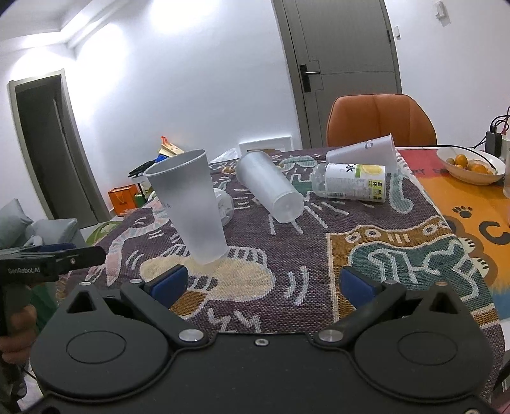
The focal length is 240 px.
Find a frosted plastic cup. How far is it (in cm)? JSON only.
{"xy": [181, 182], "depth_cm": 24.6}
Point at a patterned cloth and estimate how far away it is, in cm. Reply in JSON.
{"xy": [277, 279], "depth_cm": 27.2}
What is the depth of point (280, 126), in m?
1.823
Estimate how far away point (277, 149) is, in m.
1.902
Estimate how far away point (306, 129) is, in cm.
179.0
